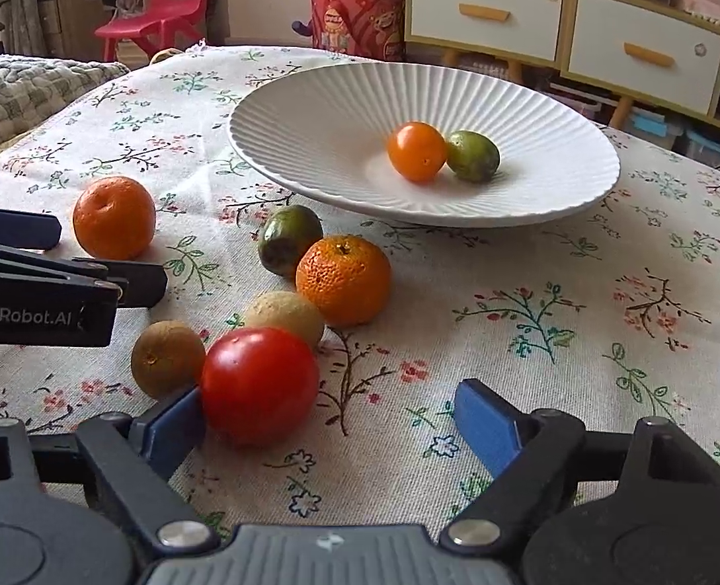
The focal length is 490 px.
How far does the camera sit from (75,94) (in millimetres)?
395

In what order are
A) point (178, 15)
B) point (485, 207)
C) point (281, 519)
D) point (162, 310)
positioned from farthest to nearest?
point (178, 15)
point (485, 207)
point (162, 310)
point (281, 519)

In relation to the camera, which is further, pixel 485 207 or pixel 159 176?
pixel 159 176

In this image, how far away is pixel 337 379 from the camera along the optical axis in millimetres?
168

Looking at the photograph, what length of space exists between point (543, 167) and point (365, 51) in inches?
42.04

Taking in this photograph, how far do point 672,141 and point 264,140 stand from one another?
1142 millimetres

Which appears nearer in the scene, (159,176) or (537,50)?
(159,176)

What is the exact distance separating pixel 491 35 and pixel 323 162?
0.964 m

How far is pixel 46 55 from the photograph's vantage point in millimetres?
1572

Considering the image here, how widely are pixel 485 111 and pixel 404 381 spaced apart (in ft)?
0.700

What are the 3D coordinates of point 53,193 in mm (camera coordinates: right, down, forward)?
(-188, -60, 256)

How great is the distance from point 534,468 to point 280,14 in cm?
169.6

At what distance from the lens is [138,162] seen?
28.3 centimetres

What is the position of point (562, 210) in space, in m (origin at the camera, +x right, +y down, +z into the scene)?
(0.078, -0.031, 0.177)

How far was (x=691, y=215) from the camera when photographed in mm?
275

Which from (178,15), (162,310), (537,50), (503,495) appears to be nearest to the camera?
(503,495)

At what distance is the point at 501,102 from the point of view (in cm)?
30.3

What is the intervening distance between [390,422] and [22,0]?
2116 mm

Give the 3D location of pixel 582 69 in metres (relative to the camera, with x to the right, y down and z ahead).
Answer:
(0.514, -0.499, 0.952)

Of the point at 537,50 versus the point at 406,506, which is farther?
the point at 537,50

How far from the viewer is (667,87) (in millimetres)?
877

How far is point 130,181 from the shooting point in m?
0.204

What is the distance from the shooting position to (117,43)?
1345mm
